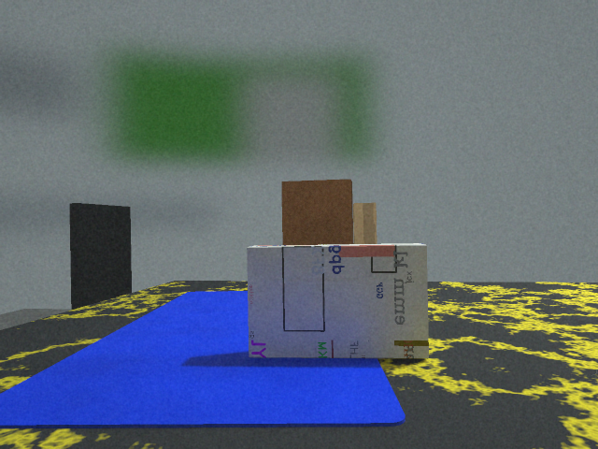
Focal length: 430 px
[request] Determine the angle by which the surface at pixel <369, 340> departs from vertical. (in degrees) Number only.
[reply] 0
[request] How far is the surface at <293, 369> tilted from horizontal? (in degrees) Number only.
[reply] 0
